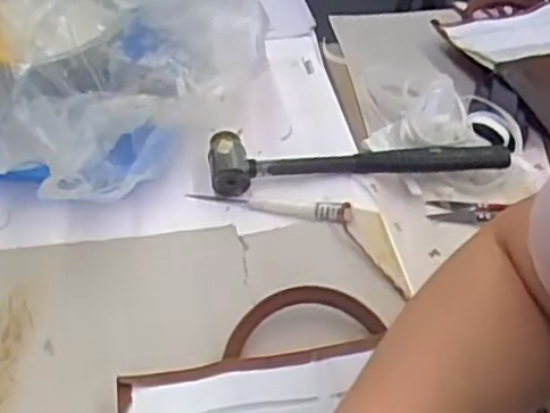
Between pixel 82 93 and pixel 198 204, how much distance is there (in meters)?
0.120

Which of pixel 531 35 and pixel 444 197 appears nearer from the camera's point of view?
pixel 444 197

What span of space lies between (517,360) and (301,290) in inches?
6.02

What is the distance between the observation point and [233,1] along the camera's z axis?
60.2 cm

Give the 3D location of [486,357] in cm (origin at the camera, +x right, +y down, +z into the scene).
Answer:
(10.1, 7.2, 34.7)

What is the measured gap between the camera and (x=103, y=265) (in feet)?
1.692

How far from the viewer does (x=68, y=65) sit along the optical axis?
1.670 feet

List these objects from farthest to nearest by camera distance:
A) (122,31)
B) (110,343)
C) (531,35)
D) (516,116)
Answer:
(531,35)
(516,116)
(122,31)
(110,343)

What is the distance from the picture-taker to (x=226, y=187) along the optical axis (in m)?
0.564

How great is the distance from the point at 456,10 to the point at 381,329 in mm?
508

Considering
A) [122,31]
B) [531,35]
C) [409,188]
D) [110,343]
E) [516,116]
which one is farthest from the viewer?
[531,35]

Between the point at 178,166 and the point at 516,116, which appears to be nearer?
the point at 178,166

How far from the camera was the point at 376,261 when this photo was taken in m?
0.517

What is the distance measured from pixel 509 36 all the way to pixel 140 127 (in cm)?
42.1

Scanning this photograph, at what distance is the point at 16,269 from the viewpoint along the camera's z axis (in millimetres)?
510

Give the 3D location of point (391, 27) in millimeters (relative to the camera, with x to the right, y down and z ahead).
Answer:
(136, -208, 850)

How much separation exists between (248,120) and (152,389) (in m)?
0.271

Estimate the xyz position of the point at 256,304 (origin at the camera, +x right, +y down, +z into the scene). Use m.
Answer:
(-0.012, 0.065, 0.485)

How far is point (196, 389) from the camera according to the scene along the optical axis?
16.63 inches

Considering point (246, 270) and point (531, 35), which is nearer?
point (246, 270)

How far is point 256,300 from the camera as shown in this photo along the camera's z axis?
49.1cm

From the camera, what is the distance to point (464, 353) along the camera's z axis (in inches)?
13.59

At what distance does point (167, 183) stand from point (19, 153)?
0.123m
